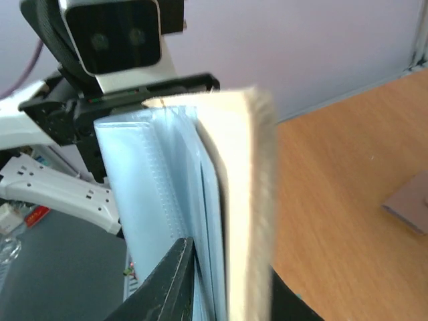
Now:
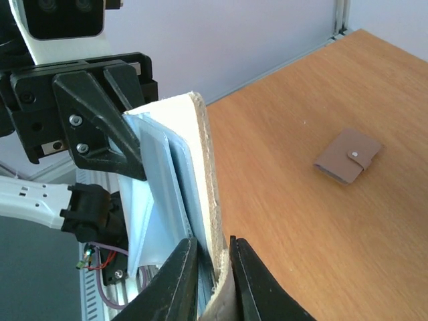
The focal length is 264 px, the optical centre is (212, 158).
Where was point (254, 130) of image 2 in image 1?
[315, 160]
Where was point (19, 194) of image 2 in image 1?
[86, 196]
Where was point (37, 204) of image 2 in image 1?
[99, 208]
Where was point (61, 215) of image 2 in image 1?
[119, 221]
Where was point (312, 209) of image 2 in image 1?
[377, 256]
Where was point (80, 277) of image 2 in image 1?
[125, 283]
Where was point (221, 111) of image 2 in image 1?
[280, 135]
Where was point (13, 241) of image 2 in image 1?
[69, 236]
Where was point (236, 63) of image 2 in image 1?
[300, 88]
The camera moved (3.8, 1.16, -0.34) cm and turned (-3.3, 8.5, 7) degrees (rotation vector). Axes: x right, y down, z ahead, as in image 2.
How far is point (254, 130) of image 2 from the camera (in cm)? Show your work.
Same point in image 1: (315, 160)
Lens distortion: small
Without the rotation = (315, 160) rotated by (3.3, -8.5, -7) degrees = (271, 135)
Shift in x = 271 − 254 = 17 px
Pixels from centre = 271 − 212 = 59 px
Depth = (focal length × move right − pixels from centre × move ahead) / shift = (264 × 3.8 − 59 × (-0.34)) / 17 = (1003.2 − (-20.06)) / 17 = 1023.26 / 17 = 60.2 cm
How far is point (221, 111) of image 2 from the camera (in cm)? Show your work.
Same point in image 1: (280, 135)
Lens distortion: small
Without the rotation = (280, 135) rotated by (3.3, -8.5, -7) degrees = (236, 115)
Shift in x = 236 − 221 = 15 px
Pixels from centre = 236 − 212 = 24 px
Depth = (focal length × move right − pixels from centre × move ahead) / shift = (264 × 3.8 − 24 × (-0.34)) / 15 = (1003.2 − (-8.16)) / 15 = 1011.36 / 15 = 67.4 cm
